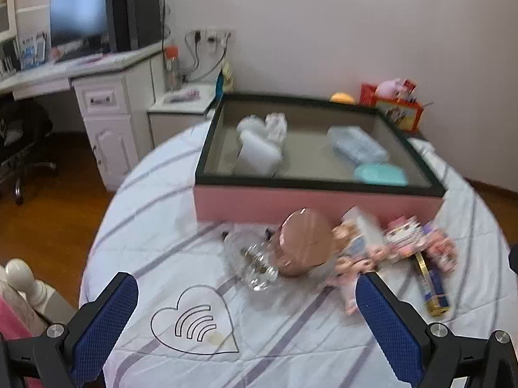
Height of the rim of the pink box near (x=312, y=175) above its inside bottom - 0.051 m
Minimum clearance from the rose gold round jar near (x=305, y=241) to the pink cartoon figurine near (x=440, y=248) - 0.117 m
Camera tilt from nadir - 50 degrees
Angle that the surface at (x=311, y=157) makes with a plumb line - 89 degrees
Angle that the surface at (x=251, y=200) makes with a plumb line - 1 degree
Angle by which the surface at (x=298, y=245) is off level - 24 degrees
